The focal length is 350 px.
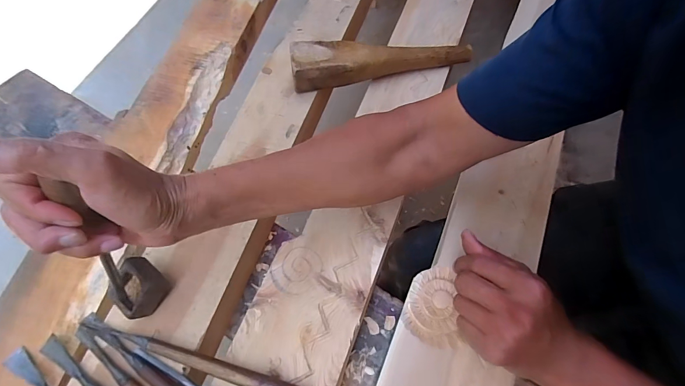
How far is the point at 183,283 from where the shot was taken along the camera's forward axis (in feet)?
1.315

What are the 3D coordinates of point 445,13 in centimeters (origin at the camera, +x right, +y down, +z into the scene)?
(18.6, -32.5, 63.5)

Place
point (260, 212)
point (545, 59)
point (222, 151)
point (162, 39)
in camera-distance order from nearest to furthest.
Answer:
point (545, 59)
point (260, 212)
point (222, 151)
point (162, 39)

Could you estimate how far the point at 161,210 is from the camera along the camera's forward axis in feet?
0.834

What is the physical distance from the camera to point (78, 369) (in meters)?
0.353

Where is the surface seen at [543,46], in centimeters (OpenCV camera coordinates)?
(14.9, -10.8, 25.9)

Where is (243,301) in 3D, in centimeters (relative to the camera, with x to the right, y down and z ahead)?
(-12.4, 13.5, 43.7)

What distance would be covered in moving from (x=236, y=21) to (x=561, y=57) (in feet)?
1.822

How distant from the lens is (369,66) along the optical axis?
514mm

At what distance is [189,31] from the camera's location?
603mm

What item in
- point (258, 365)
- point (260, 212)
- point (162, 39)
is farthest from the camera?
point (162, 39)

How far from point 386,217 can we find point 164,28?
5.700ft

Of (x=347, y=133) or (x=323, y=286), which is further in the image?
(x=323, y=286)

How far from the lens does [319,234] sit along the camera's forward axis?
432mm

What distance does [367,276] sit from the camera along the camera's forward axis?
1.287 ft

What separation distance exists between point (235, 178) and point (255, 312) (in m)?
0.170

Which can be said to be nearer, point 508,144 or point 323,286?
point 508,144

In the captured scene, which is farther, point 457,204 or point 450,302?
point 457,204

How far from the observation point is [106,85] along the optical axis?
147.0 centimetres

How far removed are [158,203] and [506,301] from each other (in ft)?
0.936

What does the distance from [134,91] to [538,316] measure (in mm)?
1742

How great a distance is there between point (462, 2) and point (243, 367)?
2.262ft

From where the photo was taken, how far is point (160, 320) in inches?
15.05
